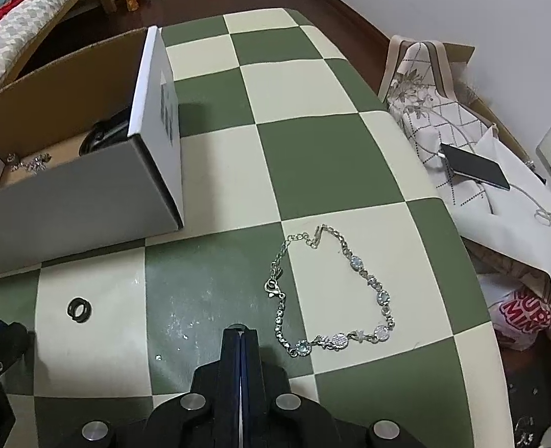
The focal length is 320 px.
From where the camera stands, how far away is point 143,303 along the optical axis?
14.5 cm

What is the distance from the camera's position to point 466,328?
0.14 metres

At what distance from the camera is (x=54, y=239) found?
0.465 ft

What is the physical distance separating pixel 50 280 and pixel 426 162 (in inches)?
23.45

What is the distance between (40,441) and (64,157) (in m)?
0.20

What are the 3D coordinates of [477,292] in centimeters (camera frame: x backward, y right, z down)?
(-14.6, 11.4, 3.4)

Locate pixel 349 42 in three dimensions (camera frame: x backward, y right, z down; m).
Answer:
(-1.133, 0.322, -0.759)

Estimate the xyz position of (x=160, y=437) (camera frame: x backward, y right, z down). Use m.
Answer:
(-0.054, -0.024, 0.046)

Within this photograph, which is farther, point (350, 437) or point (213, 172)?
point (213, 172)

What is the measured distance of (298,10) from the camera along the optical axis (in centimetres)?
130.9

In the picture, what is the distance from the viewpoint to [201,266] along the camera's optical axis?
0.510 feet

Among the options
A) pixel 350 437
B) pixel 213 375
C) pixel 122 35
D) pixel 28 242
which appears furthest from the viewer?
pixel 122 35

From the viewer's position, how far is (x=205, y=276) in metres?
0.15

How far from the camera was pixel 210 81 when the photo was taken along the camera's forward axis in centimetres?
23.9

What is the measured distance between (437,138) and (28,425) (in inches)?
26.86

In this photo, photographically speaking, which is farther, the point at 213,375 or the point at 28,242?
the point at 28,242

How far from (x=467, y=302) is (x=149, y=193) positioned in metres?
0.17

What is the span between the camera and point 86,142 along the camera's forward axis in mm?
175

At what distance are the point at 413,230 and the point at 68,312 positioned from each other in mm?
197

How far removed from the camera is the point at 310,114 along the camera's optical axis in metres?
0.21

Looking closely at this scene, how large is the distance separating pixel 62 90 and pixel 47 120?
0.03m

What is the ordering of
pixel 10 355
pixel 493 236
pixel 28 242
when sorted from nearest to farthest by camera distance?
pixel 10 355
pixel 28 242
pixel 493 236

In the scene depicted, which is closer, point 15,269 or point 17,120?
point 15,269
